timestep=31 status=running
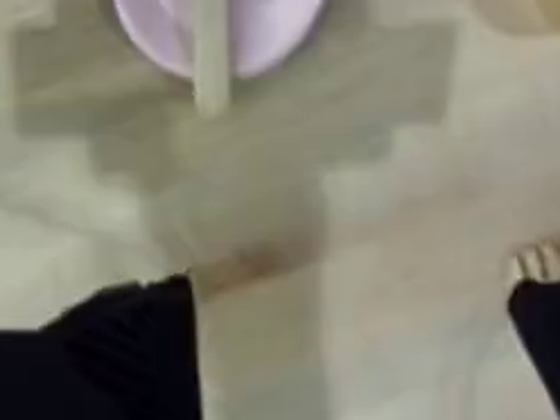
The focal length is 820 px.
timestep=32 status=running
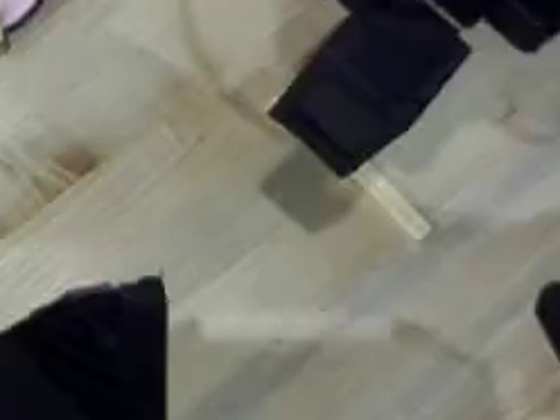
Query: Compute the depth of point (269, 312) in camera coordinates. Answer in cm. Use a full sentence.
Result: From the viewpoint of this photo, point (269, 312) is 45 cm away.
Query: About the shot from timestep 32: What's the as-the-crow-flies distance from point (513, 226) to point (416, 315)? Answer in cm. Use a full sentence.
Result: Point (513, 226) and point (416, 315) sit about 7 cm from each other.
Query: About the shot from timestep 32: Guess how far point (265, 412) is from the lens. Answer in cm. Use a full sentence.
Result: Point (265, 412) lies at roughly 44 cm from the camera.
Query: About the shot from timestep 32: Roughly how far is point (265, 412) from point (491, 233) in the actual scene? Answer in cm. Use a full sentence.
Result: Point (491, 233) lies at a distance from point (265, 412) of about 16 cm.
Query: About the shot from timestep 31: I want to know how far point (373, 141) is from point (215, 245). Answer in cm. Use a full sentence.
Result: The segment joining point (373, 141) and point (215, 245) has a length of 8 cm.
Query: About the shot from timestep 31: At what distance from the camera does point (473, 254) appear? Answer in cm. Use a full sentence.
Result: The camera sees point (473, 254) at a depth of 39 cm.
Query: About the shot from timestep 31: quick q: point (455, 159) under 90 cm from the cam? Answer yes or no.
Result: Yes.
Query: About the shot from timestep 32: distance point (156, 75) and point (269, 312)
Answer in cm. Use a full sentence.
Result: The distance of point (156, 75) from point (269, 312) is about 15 cm.
